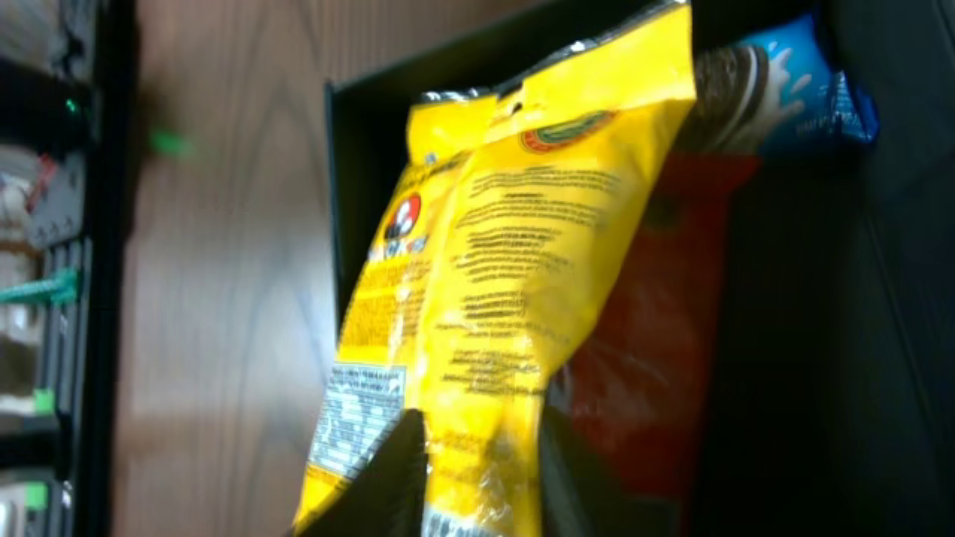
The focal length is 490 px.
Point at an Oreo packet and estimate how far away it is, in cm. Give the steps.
Location: (781, 106)
Edges: (755, 35), (780, 155)
Apparent span = √((780 - 755)² + (155 - 35)²) = 123 px
True span ≈ 4.0 cm
Depth = focal length · true span / apparent span = 490 · 4.0 / 123 = 15.9 cm
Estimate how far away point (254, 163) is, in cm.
32.4
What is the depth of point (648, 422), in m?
0.165
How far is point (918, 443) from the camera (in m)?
0.160
